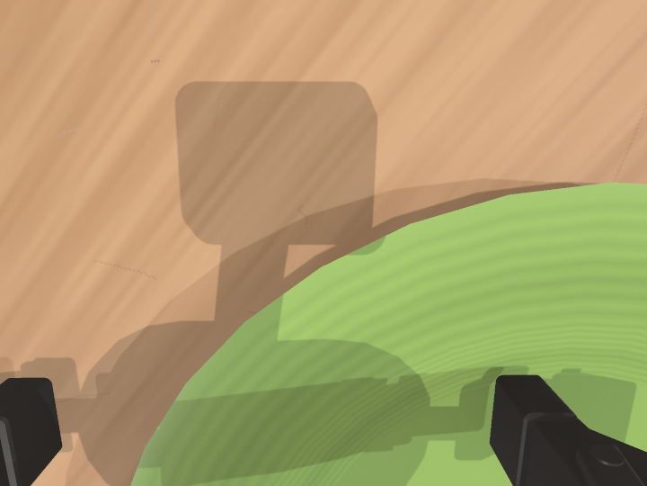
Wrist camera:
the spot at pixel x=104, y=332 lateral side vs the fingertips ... left
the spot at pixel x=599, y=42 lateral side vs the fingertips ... right
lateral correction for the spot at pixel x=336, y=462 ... right
